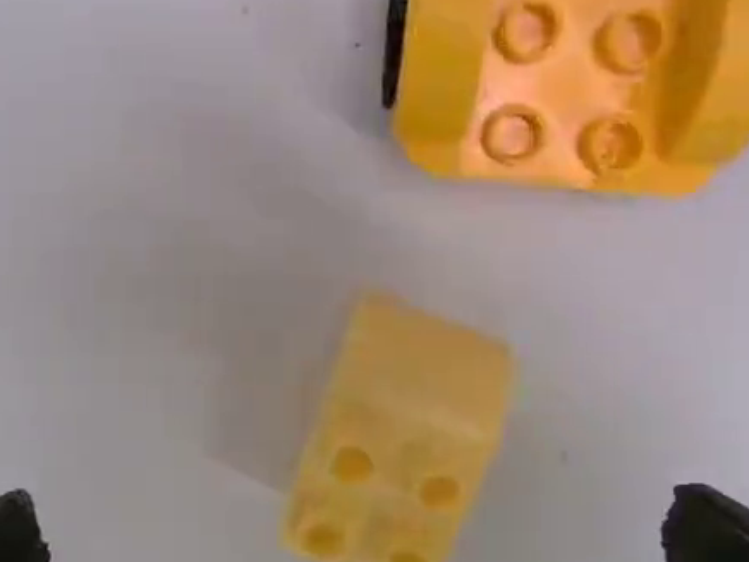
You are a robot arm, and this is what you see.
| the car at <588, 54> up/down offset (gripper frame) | 59 millimeters up |
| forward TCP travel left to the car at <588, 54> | 40 millimeters |
